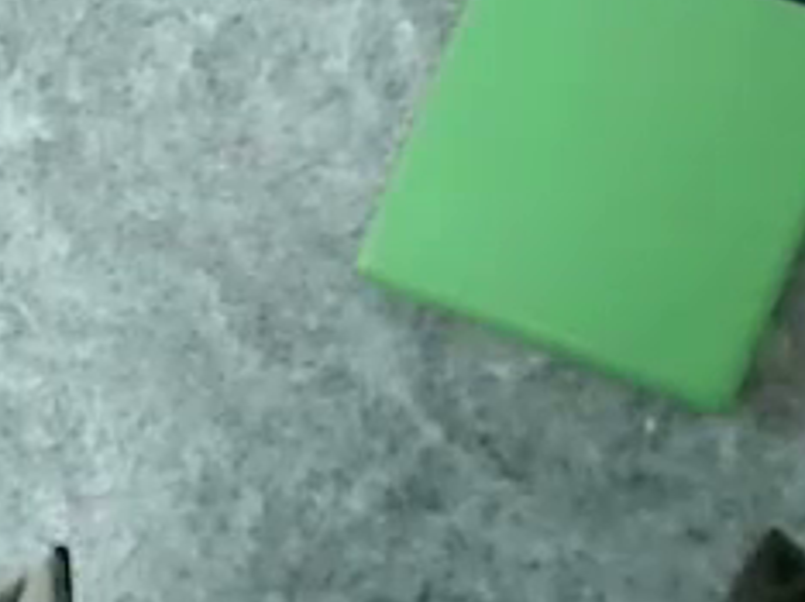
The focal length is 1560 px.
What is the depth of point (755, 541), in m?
0.13
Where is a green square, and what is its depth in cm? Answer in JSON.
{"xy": [638, 118], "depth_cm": 12.2}
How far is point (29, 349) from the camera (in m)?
0.15
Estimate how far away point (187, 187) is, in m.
0.15
